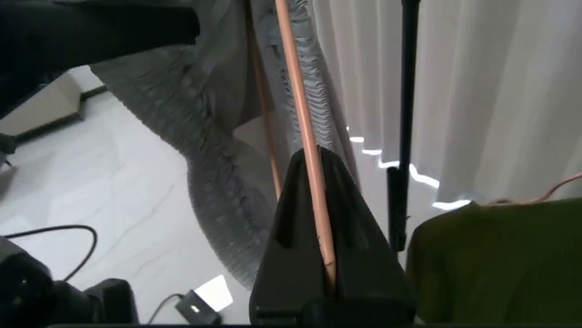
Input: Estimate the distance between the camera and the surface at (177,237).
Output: 163 centimeters.
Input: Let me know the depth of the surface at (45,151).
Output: 287 centimeters.
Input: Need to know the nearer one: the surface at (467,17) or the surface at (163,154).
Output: The surface at (467,17).
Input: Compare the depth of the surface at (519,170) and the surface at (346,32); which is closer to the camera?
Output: The surface at (519,170).
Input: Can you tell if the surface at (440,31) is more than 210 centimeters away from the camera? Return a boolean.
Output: False
